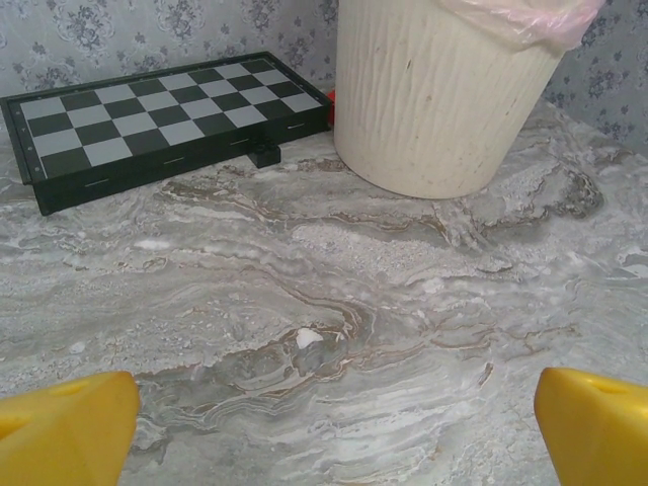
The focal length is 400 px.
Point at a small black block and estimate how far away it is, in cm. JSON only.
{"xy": [264, 154], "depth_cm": 47.3}
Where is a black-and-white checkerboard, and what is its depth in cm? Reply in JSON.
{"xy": [82, 131], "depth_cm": 43.1}
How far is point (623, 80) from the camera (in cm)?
64.3
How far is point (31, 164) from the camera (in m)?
0.39
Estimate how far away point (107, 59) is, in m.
0.52
